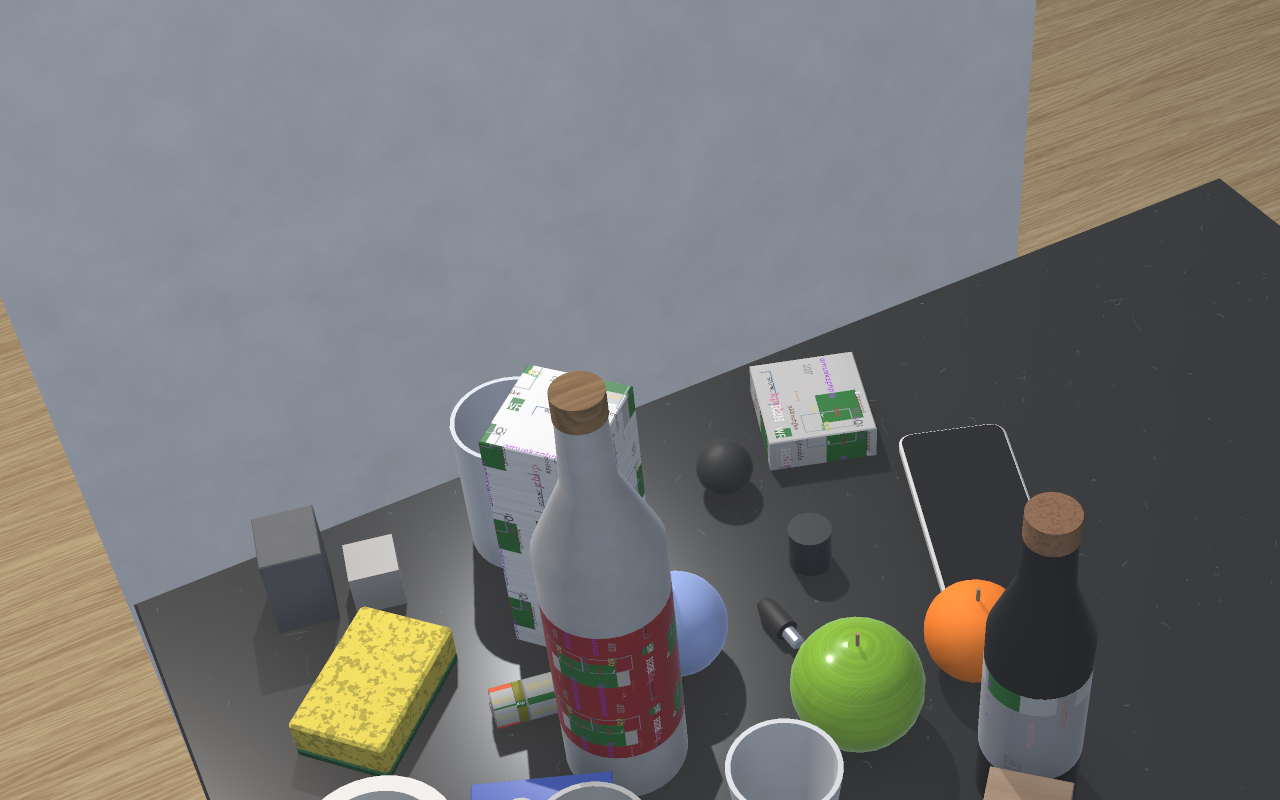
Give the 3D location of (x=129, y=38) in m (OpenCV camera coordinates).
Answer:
(-0.363, -0.257, 1.317)

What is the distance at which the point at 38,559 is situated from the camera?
2.249 meters

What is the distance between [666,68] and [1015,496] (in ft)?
1.650

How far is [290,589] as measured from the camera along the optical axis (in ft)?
3.970

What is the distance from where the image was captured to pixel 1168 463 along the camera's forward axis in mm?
1284

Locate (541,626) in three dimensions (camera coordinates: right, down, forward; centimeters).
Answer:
(-6.4, 14.6, 119.4)

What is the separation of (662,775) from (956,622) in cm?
20.1

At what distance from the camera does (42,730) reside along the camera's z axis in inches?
80.96

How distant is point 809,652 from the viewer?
1.105 metres

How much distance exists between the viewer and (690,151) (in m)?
1.613

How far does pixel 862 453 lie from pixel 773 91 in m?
0.435

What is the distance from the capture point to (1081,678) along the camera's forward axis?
3.292ft

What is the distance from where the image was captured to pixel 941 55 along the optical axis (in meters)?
1.677

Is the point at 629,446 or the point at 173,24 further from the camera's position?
the point at 173,24

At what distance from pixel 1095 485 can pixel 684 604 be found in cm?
32.2

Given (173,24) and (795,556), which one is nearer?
(795,556)
